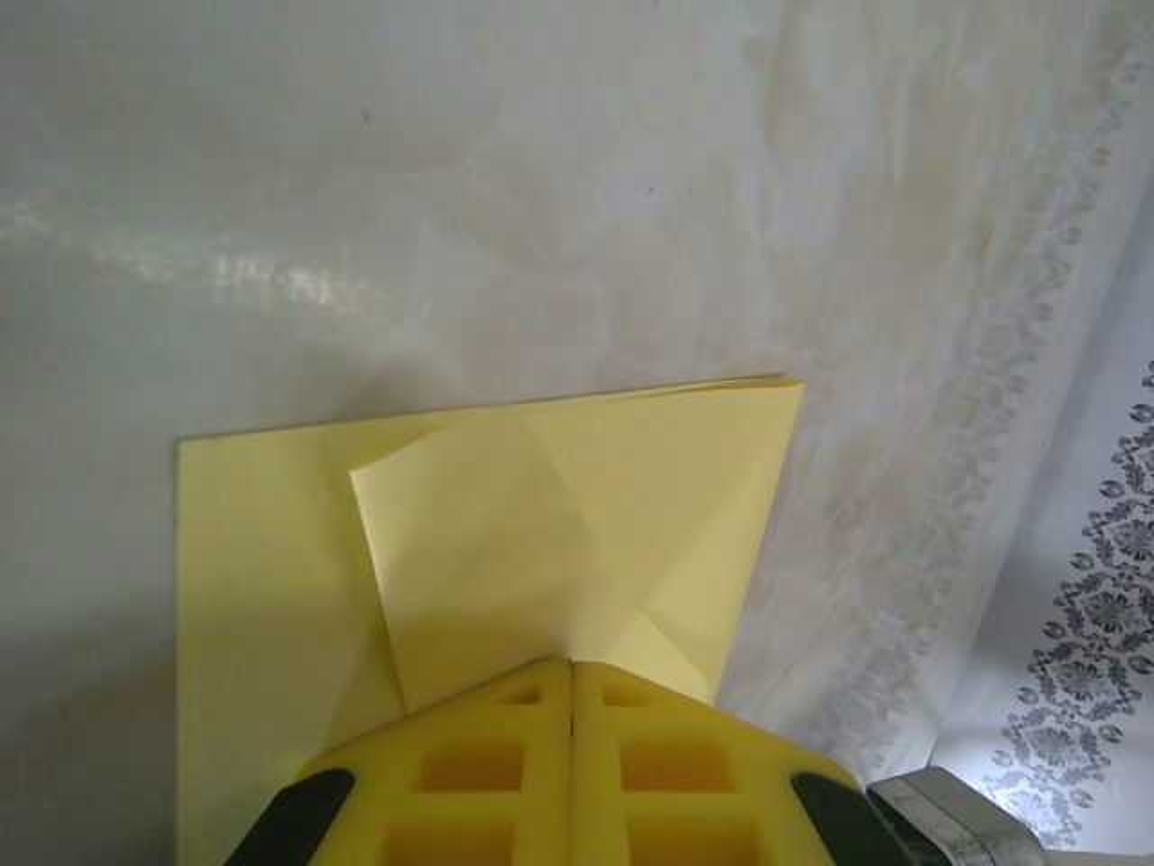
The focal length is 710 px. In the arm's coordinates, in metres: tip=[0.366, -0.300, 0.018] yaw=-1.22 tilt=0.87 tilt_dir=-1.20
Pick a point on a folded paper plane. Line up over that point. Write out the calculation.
Folded paper plane: pixel (541, 516)
Going straight down, the gripper lands at: (556, 688)
Gap right in the picture ≈ -0.003 m
Gap up in the picture ≈ 0.028 m
Picture right, in the arm's axes = (cos(yaw), sin(yaw)) = (cos(-1.22), sin(-1.22)) = (0.344, -0.939)
Picture up, in the arm's axes = (-sin(yaw), cos(yaw)) = (0.939, 0.344)
Move = gap right * picture right + gap up * picture up = -0.003 * (0.344, -0.939) + 0.028 * (0.939, 0.344) = (0.025, 0.012) m
Target = tip + move = (0.366, -0.300) + (0.025, 0.012) = (0.391, -0.288) m
Distance to move = sqrt(0.025^2 + 0.012^2) = 0.028 m
Lined up to begin with (within 0.02 m)? 0.028 >= 0.02, so no
